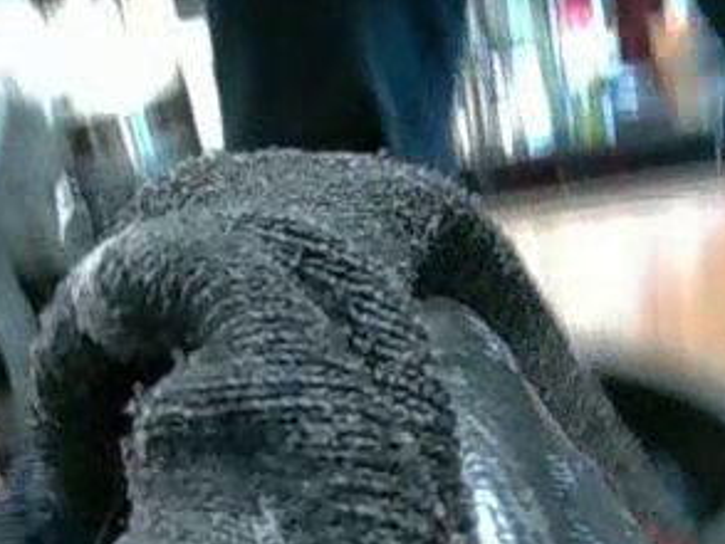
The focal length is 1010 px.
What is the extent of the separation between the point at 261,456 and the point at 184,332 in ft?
0.04

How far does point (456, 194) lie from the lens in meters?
0.09

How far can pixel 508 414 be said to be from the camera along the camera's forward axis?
6.6cm

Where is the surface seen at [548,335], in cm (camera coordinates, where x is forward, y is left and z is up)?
(9.8, -1.8, -0.6)

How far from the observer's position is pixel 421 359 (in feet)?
0.20

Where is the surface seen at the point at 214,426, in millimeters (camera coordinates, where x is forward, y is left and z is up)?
(58, 9, -9)

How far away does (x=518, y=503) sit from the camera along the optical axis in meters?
0.06

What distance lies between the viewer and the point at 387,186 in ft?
0.28

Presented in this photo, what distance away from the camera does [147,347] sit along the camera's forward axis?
69 millimetres

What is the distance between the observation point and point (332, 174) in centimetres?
8.5

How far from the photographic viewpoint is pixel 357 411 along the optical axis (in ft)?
0.19

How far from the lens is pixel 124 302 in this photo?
69 millimetres

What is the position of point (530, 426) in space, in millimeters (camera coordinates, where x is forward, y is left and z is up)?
(67, -11, -10)
